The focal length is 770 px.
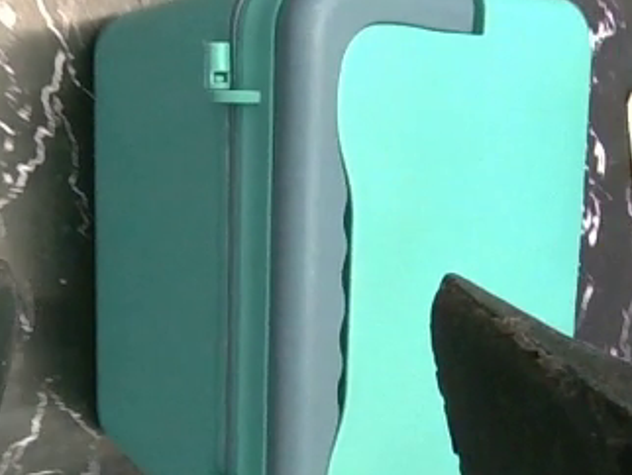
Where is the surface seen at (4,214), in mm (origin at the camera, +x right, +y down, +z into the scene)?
(-135, -10, 321)

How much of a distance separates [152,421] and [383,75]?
0.162 metres

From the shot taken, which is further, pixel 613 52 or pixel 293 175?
pixel 613 52

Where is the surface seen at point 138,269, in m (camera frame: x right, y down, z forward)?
(-0.071, 0.013, 0.303)

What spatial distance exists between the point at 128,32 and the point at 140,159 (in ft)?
0.175

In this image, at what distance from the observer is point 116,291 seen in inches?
12.70

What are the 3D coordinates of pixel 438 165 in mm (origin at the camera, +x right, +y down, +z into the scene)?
(40, -24, 261)

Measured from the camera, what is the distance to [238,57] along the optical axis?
0.757ft

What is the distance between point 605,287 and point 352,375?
0.431 metres

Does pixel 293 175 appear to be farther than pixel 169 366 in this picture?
No

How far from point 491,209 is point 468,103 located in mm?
40

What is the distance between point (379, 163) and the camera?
0.800ft

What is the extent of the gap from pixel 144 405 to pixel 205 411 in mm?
51

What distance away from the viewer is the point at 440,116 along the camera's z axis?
25.7 centimetres

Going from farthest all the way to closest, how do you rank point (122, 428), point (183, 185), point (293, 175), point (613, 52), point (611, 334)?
point (611, 334) > point (613, 52) > point (122, 428) > point (183, 185) > point (293, 175)

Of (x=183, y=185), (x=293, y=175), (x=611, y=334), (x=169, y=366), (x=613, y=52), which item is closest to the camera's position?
(x=293, y=175)

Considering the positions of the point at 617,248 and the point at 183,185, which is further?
the point at 617,248

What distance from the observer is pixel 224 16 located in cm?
23.6

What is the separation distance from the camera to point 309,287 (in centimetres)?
23.5

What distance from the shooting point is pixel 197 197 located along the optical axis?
258 mm

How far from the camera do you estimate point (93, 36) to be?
0.333m

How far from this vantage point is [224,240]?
0.808 feet

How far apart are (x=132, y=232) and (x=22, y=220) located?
60 mm
